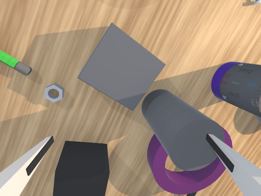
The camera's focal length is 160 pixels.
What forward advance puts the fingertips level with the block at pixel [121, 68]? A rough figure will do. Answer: 5 centimetres along the approach axis.
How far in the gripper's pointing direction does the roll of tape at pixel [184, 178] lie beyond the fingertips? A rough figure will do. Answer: I'd say 8 centimetres.
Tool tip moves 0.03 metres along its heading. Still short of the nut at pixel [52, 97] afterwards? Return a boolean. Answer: True
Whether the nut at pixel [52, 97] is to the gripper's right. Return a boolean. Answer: False
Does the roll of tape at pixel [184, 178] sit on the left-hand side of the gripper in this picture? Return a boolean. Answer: False
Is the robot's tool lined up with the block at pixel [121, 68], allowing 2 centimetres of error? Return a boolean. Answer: False
